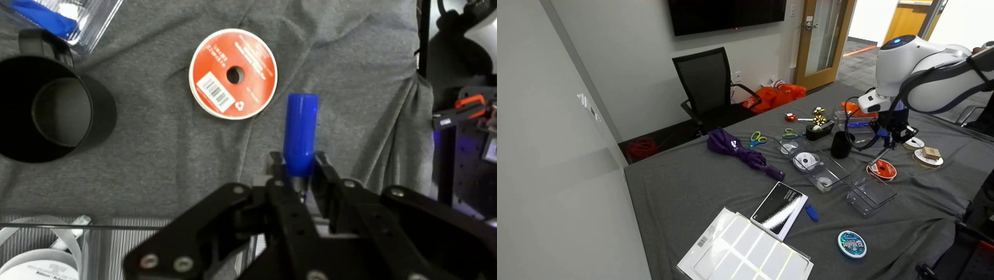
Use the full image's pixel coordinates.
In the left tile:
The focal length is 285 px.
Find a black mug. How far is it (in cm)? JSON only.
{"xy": [103, 112], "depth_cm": 26.4}
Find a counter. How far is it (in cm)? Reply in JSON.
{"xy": [155, 163], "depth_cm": 33.3}
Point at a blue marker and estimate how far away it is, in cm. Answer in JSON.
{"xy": [301, 132], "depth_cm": 16.1}
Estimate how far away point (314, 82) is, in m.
0.36
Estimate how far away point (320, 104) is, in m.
0.37
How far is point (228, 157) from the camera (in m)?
0.35
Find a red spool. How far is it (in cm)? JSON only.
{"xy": [252, 58], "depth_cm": 32.4}
